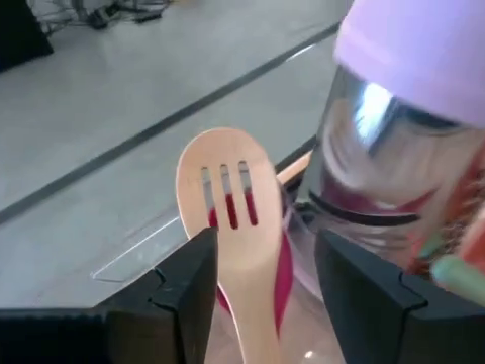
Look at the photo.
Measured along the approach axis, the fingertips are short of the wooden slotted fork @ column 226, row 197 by 8.6 cm.
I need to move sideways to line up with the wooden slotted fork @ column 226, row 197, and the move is 1.7 cm left.
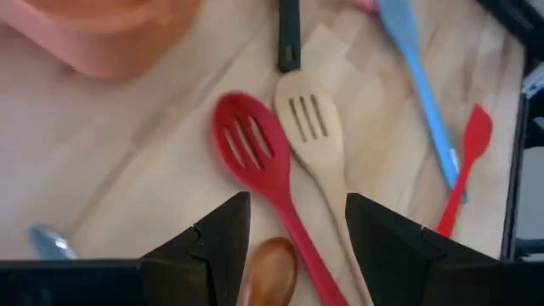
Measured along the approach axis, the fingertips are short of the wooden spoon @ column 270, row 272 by 6.2 cm.
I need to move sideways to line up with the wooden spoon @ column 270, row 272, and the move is 1.3 cm left.
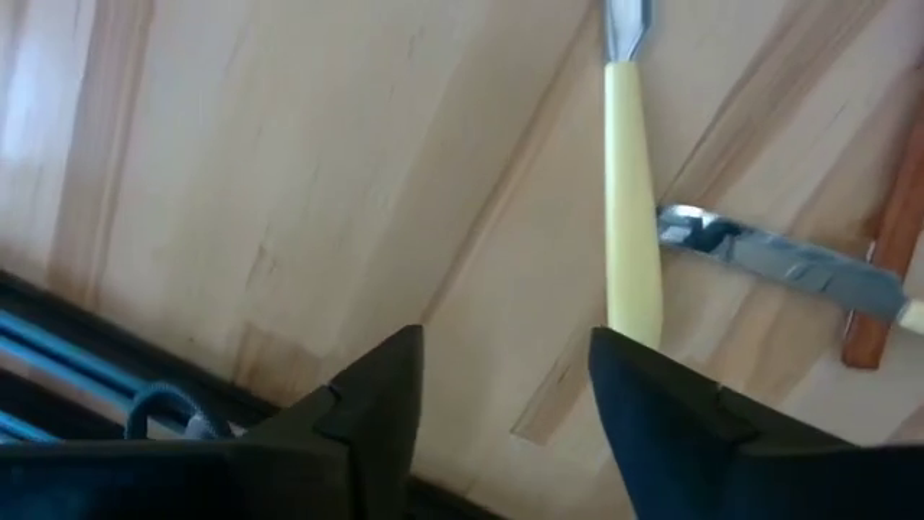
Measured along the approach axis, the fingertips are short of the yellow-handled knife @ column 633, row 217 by 7.0 cm.
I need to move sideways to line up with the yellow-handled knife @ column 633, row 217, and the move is 5.1 cm right.
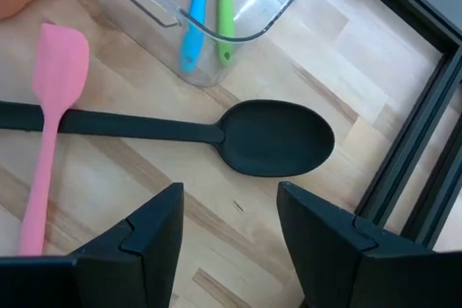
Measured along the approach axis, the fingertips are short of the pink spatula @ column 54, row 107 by 11.9 cm.
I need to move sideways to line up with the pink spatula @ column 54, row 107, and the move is 13.0 cm left.
